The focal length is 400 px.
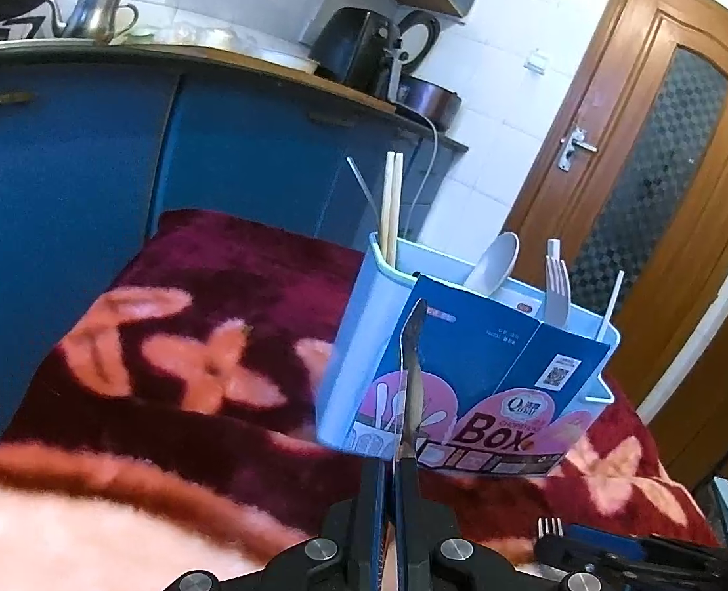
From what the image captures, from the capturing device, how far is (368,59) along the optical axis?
103.1 cm

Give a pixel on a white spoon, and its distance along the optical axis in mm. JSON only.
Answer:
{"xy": [493, 262], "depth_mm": 228}

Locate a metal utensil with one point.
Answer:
(412, 374)

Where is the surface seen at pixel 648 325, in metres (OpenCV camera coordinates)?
(1.085, 0.073, 1.275)

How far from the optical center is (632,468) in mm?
326

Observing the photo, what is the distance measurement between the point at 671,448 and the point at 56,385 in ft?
5.085

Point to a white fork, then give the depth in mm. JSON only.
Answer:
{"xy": [558, 288], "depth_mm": 234}

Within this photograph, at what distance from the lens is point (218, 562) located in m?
0.136

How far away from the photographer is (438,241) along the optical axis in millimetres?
1631

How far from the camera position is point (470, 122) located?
57.24 inches

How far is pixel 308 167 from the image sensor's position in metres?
0.799

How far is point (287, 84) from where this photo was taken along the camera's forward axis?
0.612 metres

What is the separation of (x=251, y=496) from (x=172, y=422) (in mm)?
63

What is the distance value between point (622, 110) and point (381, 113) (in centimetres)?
95.0

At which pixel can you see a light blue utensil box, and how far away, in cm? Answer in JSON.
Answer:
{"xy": [355, 334], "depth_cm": 20.3}

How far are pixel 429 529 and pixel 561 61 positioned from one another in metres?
1.654

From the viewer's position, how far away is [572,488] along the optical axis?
25.0 centimetres

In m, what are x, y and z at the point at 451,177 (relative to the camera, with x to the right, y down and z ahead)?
(0.338, -0.477, 1.541)

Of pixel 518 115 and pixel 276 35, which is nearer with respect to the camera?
pixel 276 35

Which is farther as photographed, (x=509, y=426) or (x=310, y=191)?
(x=310, y=191)

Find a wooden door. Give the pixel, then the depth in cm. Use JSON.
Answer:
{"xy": [652, 176], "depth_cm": 115.7}

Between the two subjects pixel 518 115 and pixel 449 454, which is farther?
pixel 518 115
